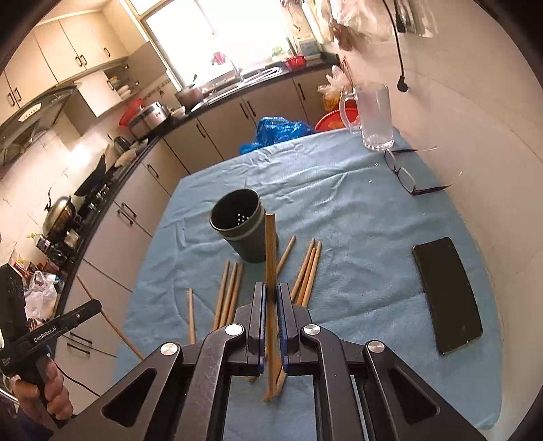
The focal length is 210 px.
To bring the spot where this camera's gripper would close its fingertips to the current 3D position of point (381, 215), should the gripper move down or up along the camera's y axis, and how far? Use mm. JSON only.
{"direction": "up", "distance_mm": 68}

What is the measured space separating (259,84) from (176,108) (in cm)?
95.7

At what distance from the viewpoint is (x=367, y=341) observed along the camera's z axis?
8.32 inches

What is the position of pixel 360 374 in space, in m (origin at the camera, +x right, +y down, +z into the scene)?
(0.036, 0.054, 0.061)

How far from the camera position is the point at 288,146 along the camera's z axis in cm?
54.2

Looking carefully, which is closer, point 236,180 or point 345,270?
point 345,270

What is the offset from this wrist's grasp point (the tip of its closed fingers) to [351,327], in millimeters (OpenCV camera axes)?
(105, 81, 101)

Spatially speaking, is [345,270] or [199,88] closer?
[345,270]

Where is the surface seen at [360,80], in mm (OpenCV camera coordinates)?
(473, -789, 769)

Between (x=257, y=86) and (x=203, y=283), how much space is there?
1.307m

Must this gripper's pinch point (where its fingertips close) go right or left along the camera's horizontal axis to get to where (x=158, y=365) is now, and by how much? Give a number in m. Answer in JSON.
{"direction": "left", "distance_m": 0.040}

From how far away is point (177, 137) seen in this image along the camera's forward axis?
140.9 cm

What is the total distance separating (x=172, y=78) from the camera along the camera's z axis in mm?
1418

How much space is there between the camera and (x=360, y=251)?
289mm

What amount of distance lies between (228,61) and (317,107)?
970mm

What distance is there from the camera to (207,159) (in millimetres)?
1590

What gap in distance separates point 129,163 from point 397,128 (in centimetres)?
158.6

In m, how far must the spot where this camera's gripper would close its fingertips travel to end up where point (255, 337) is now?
0.052

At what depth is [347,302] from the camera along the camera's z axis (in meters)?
0.253

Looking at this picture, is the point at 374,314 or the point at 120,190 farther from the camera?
the point at 120,190

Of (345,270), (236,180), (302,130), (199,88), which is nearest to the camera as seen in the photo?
(345,270)

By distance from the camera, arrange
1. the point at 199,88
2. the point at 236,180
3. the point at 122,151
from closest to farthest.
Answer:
1. the point at 236,180
2. the point at 122,151
3. the point at 199,88

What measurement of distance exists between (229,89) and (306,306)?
1.680 meters

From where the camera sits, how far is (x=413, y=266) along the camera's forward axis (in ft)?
0.788

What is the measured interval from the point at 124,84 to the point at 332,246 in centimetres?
232.1

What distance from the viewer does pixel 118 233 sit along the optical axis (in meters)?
0.941

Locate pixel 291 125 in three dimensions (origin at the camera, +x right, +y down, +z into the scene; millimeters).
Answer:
(99, -457, 785)
